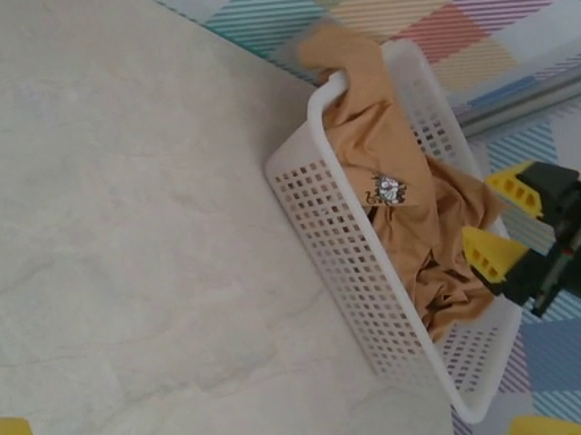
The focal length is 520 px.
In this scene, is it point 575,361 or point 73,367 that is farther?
point 575,361

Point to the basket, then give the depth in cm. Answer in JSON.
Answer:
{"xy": [371, 294], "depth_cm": 47.9}

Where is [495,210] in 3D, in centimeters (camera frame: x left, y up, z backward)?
(-23.4, 0.7, -60.4)

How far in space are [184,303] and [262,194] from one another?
147mm

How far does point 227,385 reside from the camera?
0.416 meters

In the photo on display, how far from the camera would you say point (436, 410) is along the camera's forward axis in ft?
2.090

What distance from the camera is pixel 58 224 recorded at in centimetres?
34.8

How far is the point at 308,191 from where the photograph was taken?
467mm

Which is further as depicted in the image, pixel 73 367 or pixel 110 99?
pixel 110 99

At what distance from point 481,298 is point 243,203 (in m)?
0.326

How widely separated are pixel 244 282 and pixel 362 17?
29.9 centimetres

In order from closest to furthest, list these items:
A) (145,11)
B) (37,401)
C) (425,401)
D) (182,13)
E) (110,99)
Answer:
1. (37,401)
2. (110,99)
3. (145,11)
4. (182,13)
5. (425,401)

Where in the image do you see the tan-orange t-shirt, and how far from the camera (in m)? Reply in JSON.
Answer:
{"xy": [404, 195], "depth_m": 0.492}

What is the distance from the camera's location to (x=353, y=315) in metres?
0.526

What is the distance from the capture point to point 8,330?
12.02 inches

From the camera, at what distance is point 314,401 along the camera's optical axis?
48.5 centimetres

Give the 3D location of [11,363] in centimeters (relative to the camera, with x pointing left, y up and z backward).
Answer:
(17.0, -8.9, -30.1)

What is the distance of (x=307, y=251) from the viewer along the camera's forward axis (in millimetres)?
529

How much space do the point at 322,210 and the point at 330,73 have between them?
0.418 ft
